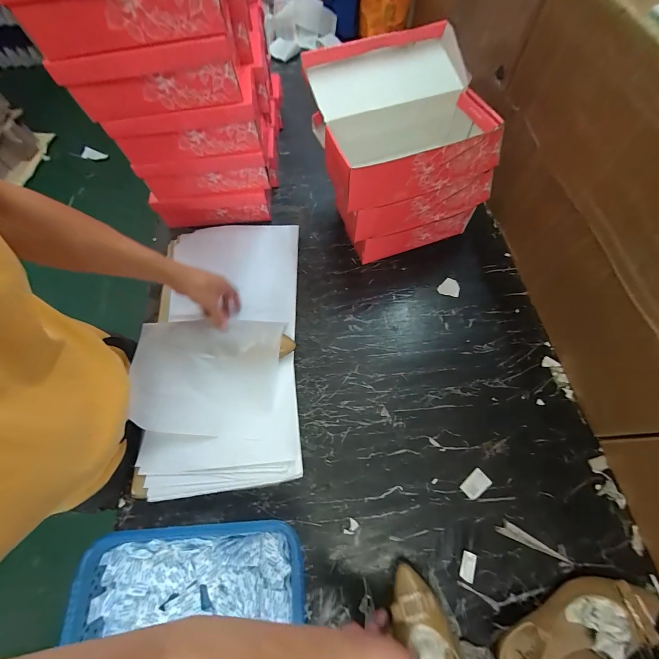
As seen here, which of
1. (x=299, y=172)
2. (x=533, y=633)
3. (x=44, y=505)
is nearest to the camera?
(x=44, y=505)

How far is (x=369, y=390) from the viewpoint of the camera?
2.079 ft

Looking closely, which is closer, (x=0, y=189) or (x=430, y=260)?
(x=0, y=189)

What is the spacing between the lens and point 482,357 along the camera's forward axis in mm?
657

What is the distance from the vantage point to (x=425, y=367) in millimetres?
652

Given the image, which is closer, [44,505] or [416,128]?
[44,505]

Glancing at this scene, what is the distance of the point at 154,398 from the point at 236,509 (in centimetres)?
25.3

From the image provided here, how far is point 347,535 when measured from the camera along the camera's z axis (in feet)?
1.746

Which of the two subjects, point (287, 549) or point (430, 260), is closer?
point (287, 549)

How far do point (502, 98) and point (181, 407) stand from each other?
3.047 feet

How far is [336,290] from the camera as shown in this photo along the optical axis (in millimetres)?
735

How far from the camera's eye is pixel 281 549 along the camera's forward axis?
47.3 cm

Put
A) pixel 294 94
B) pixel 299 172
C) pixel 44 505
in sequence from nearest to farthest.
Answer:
pixel 44 505 < pixel 299 172 < pixel 294 94

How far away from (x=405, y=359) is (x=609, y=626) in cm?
49.6

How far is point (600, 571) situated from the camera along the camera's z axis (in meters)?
0.497

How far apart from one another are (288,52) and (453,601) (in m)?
1.811

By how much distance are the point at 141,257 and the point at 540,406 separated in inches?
30.55

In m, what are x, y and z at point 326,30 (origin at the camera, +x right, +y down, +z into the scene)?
(-0.014, -1.289, 1.302)

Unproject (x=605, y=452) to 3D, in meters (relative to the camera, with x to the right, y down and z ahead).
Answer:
(0.520, 0.232, 0.570)

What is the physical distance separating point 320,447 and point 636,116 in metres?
0.731

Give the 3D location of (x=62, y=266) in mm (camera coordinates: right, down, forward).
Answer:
(-381, -90, 432)

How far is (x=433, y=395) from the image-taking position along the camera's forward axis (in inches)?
24.65

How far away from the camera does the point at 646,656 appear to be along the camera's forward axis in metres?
0.442
